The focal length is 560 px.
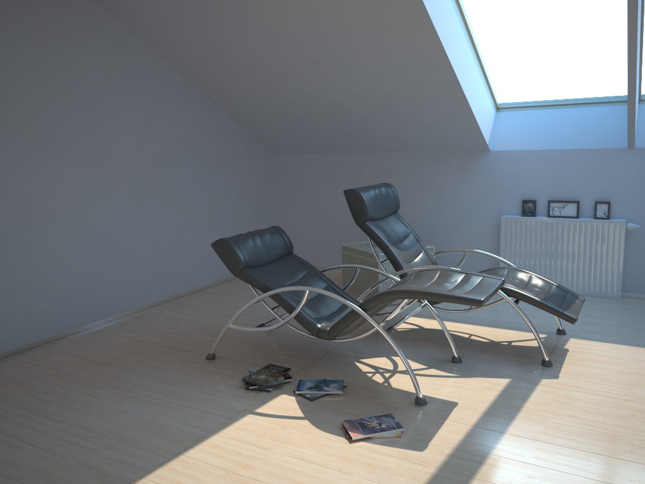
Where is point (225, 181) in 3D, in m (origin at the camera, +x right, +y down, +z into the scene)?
(-1.17, -0.73, 6.73)

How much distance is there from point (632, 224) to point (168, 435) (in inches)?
186

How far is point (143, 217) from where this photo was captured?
5.67 meters

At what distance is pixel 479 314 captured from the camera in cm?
525

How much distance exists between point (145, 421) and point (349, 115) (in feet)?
12.7

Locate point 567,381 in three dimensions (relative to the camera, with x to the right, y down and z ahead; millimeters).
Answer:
(1644, 937, 3753)

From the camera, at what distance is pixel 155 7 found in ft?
16.1

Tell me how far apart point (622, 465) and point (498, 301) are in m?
1.57

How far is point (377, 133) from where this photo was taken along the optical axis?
633 centimetres

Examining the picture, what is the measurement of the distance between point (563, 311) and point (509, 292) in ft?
1.27

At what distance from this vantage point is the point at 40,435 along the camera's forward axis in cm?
324

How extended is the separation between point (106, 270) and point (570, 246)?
464 centimetres

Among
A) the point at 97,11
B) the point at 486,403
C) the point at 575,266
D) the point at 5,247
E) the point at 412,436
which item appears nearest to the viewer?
the point at 412,436

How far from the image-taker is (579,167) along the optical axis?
5.72 metres

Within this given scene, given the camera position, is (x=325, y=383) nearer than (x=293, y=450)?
No

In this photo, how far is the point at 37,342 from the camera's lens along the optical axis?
475 centimetres

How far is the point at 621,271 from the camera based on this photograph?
5.57 meters

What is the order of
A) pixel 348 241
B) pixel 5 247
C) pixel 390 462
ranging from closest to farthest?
pixel 390 462 < pixel 5 247 < pixel 348 241

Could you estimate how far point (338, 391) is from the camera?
11.9ft

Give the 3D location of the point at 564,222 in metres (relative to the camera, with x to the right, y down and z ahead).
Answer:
(2.50, -0.20, 5.76)

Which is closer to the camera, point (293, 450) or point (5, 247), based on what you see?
point (293, 450)

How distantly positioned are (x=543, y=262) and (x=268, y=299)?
296 cm

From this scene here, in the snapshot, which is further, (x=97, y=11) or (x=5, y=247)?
(x=97, y=11)
